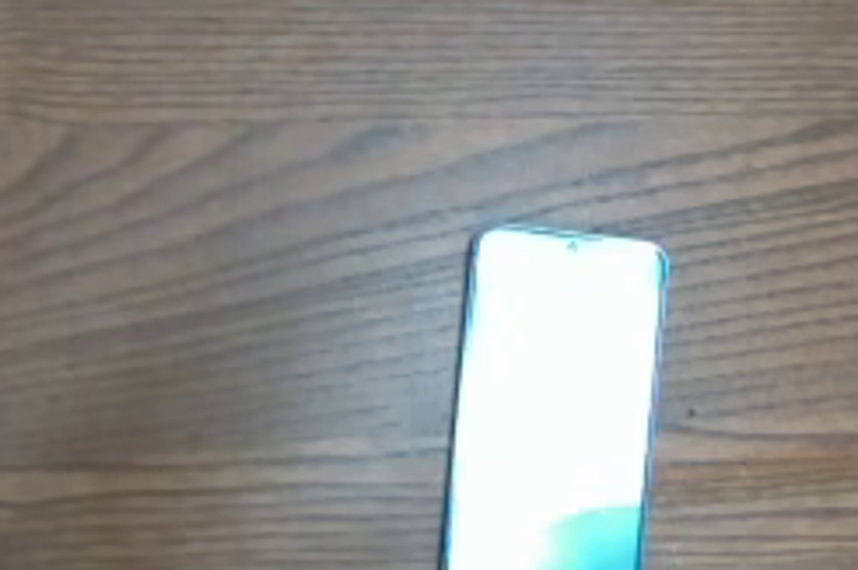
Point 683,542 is 0 mm above the work surface.
